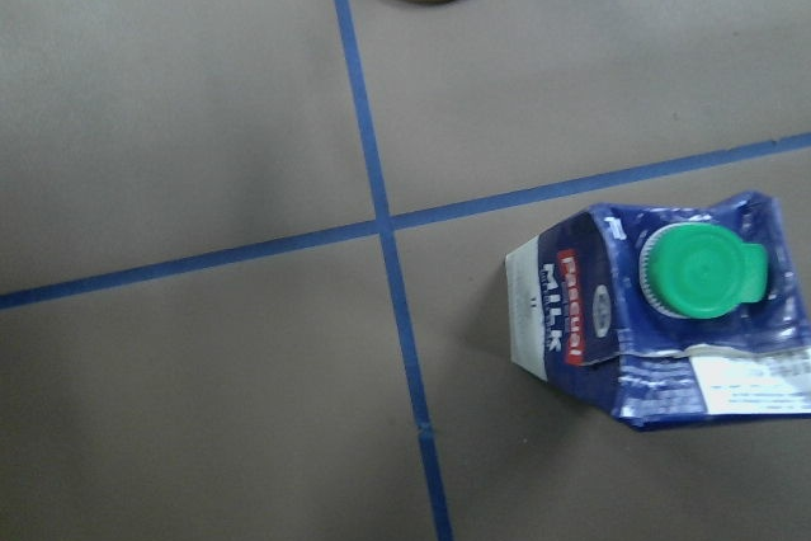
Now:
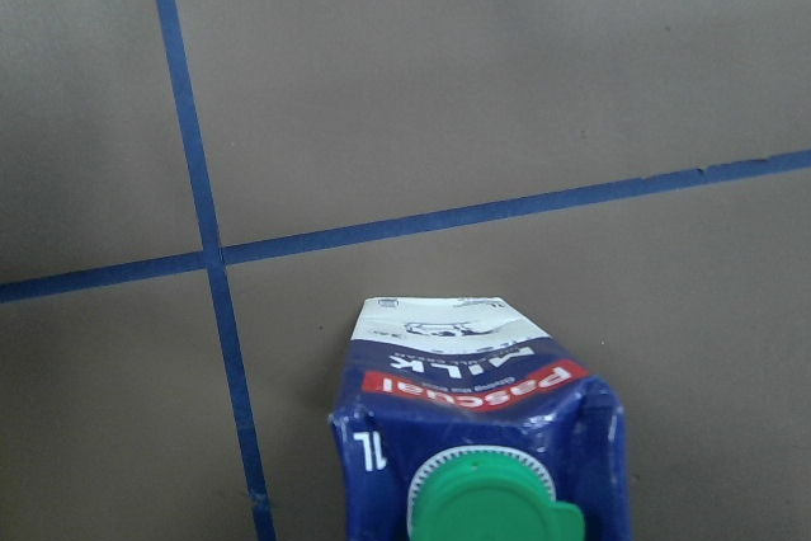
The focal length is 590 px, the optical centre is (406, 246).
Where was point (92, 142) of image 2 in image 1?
[290, 138]
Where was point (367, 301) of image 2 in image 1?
[510, 254]
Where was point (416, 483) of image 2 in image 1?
[648, 245]
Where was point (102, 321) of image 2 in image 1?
[295, 278]
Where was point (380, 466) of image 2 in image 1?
[622, 238]
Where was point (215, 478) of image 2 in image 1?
[387, 408]
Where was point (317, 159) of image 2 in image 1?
[465, 144]
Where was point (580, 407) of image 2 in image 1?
[746, 206]
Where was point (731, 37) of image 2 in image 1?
[787, 38]
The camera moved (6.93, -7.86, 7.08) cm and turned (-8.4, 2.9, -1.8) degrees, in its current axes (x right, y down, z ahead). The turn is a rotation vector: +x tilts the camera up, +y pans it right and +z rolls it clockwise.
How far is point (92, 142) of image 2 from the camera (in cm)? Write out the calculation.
In image 1: (290, 138)
Lens distortion: small
With the camera's turn undone = (290, 138) rotated by (8.4, -2.9, 1.8) degrees = (258, 39)
Disparity in x = 258 − 92 = 166 px
Pixels from centre = 258 − 406 = -148 px
Depth = (focal length × move right − pixels from centre × move ahead) / disparity = (590 × 6.93 − (-148) × 7.08) / 166 = (4088.7 − (-1047.84)) / 166 = 5136.54 / 166 = 30.9 cm
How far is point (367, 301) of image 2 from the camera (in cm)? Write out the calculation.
In image 1: (510, 254)
Lens distortion: small
With the camera's turn undone = (510, 254) rotated by (8.4, -2.9, 1.8) degrees = (481, 170)
Disparity in y = 170 − 301 = -131 px
Pixels from centre = 170 − 246 = -76 px
Depth = (focal length × move down − pixels from centre × move ahead) / disparity = (590 × (-7.86) − (-76) × 7.08) / (-131) = (-4637.4 − (-538.08)) / (-131) = -4099.32 / (-131) = 31.3 cm
